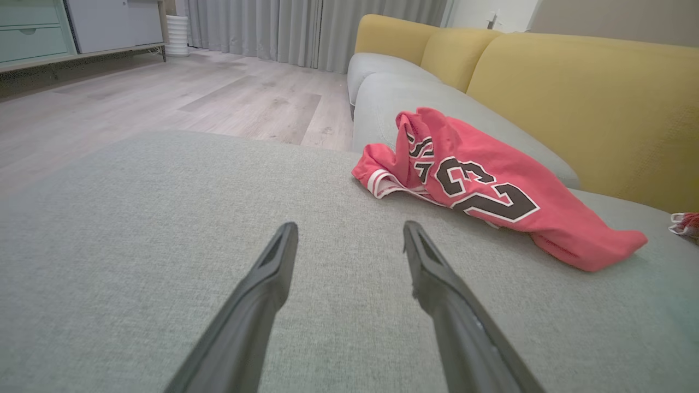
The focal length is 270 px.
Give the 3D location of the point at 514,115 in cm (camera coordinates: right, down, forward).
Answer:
(66.4, -37.5, 105.8)

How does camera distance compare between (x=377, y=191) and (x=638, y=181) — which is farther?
(x=638, y=181)

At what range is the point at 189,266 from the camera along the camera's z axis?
199mm

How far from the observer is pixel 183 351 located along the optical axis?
15.5 cm

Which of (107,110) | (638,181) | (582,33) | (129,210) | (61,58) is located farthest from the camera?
(61,58)

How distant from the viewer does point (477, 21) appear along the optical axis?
7.165ft

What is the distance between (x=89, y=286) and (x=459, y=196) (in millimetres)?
317

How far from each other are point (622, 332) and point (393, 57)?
263.1cm

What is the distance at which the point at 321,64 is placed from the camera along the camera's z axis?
3360 millimetres

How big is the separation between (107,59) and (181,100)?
4.223 feet

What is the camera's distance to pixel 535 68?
98.0 centimetres

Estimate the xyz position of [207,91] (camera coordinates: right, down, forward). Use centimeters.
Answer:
(-99.0, -81.4, 182.8)

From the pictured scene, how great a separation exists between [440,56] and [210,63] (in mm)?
2214

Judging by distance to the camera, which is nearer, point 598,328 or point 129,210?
point 598,328

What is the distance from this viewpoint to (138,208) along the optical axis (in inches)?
9.55

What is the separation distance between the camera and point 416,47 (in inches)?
98.25

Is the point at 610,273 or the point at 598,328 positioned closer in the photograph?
the point at 598,328

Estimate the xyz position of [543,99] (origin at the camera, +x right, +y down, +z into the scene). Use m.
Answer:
(0.681, -0.385, 0.916)

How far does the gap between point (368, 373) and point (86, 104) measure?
1934 mm

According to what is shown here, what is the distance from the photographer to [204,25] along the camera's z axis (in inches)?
123.55

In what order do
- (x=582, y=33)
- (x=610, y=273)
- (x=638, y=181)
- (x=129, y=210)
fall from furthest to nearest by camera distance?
(x=582, y=33)
(x=638, y=181)
(x=610, y=273)
(x=129, y=210)

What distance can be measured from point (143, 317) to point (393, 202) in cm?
24.4

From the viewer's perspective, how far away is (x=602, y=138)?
68.0 centimetres
